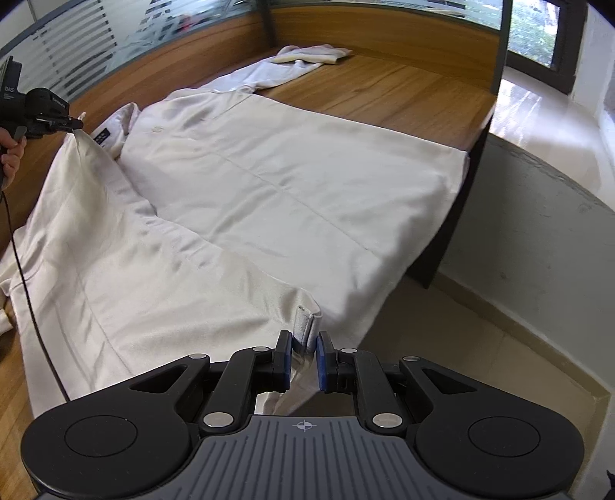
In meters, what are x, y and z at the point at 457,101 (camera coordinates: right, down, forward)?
(0.247, -0.264, 0.360)

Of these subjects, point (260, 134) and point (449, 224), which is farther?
point (449, 224)

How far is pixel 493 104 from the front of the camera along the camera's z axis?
0.356 meters

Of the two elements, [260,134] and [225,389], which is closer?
[225,389]

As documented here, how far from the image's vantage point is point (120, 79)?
41.2 centimetres

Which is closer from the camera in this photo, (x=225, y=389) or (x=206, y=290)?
(x=225, y=389)

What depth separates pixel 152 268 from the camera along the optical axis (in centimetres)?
24.4

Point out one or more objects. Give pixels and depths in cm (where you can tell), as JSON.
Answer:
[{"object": "white long-sleeved shirt", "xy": [269, 173], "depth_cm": 30.0}, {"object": "black cable", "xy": [28, 300]}, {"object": "wooden table", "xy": [384, 89], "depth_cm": 39.3}, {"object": "tiled floor", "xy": [512, 365], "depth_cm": 77.9}, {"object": "hem", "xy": [304, 327]}]

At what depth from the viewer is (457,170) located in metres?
0.259

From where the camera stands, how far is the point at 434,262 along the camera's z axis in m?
0.876

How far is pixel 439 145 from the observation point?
10.80 inches

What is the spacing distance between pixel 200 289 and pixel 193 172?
176 millimetres

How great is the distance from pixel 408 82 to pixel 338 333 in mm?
445

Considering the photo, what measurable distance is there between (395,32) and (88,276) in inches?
25.46

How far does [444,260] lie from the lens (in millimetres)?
880

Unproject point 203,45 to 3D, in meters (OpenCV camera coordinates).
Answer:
(-0.235, -0.517, 0.503)

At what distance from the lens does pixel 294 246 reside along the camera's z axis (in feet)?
0.793

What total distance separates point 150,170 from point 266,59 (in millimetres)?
416
